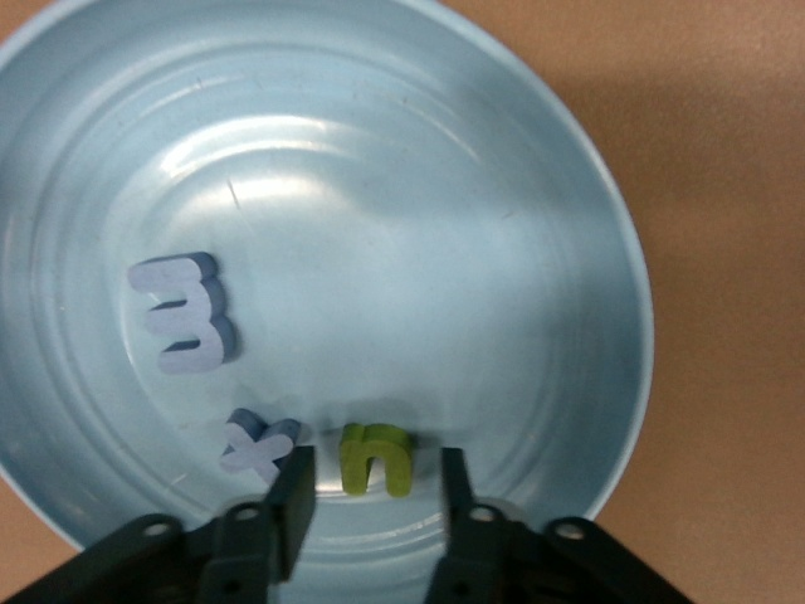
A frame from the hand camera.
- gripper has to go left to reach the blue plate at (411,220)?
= No
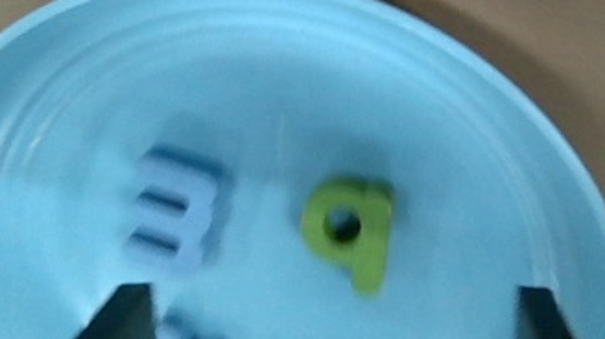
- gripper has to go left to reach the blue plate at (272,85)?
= Yes
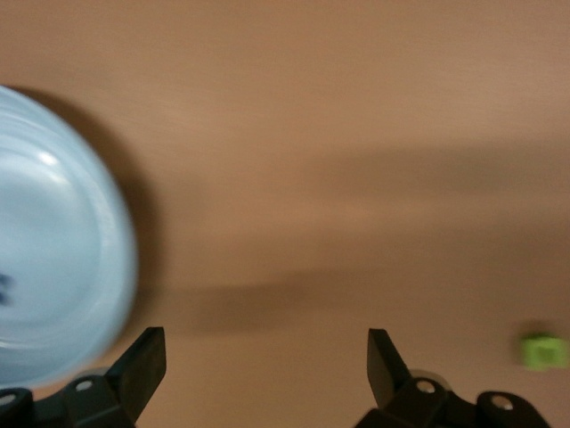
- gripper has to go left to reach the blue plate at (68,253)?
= Yes
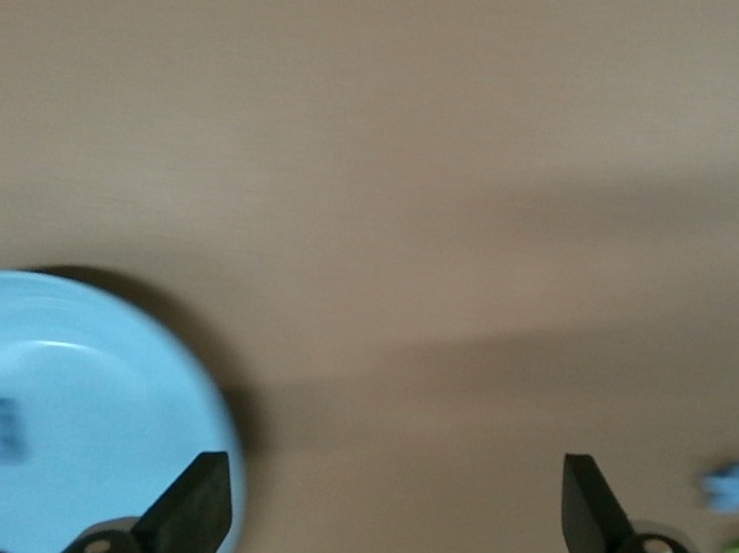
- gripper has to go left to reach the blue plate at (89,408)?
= Yes
